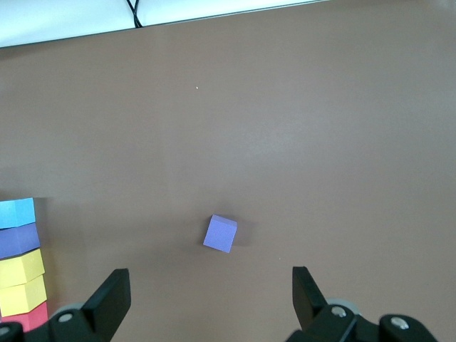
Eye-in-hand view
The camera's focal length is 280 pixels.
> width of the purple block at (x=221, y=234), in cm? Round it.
About 6 cm.
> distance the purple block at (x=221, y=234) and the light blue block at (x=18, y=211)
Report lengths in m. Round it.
About 0.46 m.
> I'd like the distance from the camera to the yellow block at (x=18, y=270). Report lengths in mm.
About 603 mm.
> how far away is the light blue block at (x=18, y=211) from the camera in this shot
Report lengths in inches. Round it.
About 24 in.
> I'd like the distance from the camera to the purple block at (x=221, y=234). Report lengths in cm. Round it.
About 60 cm.
